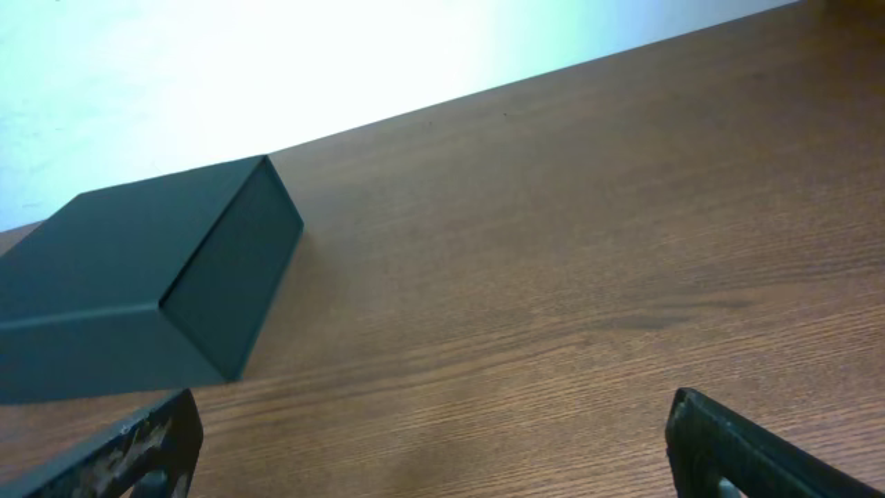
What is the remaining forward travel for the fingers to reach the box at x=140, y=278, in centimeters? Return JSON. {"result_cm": 17.6}
